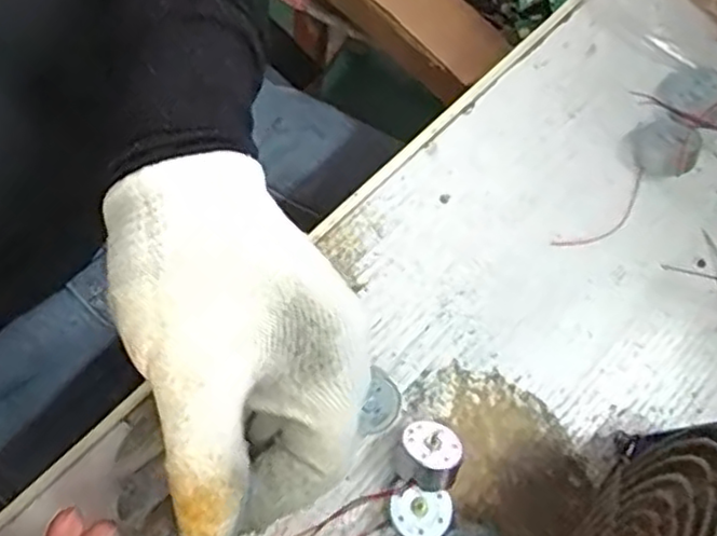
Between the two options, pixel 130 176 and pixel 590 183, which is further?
pixel 590 183

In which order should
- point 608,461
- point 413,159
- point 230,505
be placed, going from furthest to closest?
1. point 413,159
2. point 608,461
3. point 230,505

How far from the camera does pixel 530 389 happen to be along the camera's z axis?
0.301m

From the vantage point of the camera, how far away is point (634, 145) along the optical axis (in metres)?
0.329

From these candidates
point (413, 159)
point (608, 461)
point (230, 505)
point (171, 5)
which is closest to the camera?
point (230, 505)

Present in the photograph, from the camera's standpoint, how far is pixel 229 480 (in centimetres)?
20.7

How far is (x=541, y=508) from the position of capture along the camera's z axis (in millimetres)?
288

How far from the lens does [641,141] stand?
1.066ft

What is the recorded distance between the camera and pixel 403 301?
1.005 ft

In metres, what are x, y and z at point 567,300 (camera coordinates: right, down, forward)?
(0.090, 0.013, 0.314)

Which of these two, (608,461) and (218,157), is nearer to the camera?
(218,157)

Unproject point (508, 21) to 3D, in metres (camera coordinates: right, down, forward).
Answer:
(0.115, -0.191, 0.539)

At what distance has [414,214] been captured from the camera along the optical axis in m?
0.319

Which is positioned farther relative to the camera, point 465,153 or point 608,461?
point 465,153

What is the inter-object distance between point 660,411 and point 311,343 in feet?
0.546

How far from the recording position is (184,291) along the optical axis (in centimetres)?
20.6

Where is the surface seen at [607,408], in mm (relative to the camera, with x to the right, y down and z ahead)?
(101, 57, 302)

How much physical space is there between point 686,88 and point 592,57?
45 mm

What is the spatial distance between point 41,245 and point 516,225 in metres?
0.244

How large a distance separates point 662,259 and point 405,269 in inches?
4.44

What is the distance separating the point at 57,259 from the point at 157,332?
204 mm

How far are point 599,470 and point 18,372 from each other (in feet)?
0.989

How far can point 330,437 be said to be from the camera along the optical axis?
22.5 centimetres
